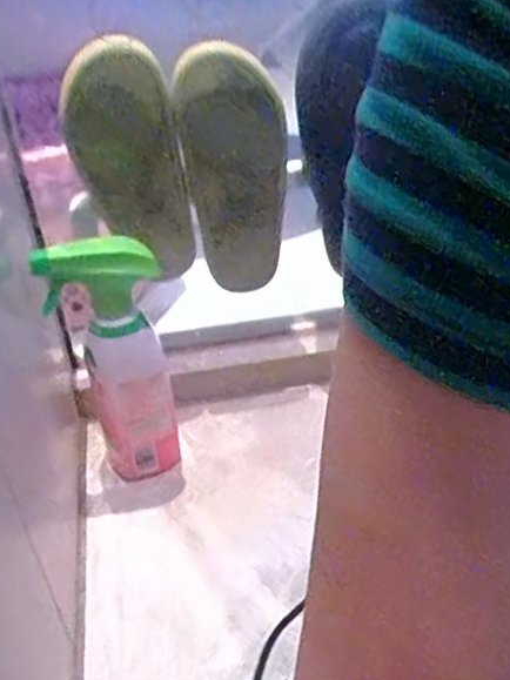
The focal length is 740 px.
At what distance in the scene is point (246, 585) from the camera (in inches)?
22.86

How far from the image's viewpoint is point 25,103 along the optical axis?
0.603m

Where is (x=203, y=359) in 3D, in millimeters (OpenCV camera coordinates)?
(-50, 20, 731)

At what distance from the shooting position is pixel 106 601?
1.876 feet

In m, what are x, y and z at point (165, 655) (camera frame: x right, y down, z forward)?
(-0.066, 0.233, 0.535)

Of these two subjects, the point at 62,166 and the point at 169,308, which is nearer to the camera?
the point at 62,166

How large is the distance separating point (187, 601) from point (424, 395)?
40.6cm

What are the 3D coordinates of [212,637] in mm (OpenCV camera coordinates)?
(-32, 223, 545)

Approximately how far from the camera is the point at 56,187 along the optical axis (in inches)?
27.03

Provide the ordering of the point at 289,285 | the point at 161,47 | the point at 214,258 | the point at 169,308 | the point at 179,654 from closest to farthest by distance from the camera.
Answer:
the point at 179,654 < the point at 161,47 < the point at 214,258 < the point at 169,308 < the point at 289,285

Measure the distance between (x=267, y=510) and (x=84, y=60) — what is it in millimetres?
391

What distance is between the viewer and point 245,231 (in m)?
0.673

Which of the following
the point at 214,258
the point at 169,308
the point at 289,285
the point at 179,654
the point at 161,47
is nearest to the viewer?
the point at 179,654

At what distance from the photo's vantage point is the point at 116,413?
2.030ft

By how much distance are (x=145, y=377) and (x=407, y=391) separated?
1.337 feet

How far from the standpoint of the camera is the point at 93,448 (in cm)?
69.4

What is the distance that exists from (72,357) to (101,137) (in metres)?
0.223

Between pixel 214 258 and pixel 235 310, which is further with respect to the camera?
pixel 235 310

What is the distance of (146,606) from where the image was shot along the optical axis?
0.570 metres

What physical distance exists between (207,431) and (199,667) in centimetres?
23.6

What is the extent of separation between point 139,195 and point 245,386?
0.216m

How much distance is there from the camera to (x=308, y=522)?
61.6 centimetres
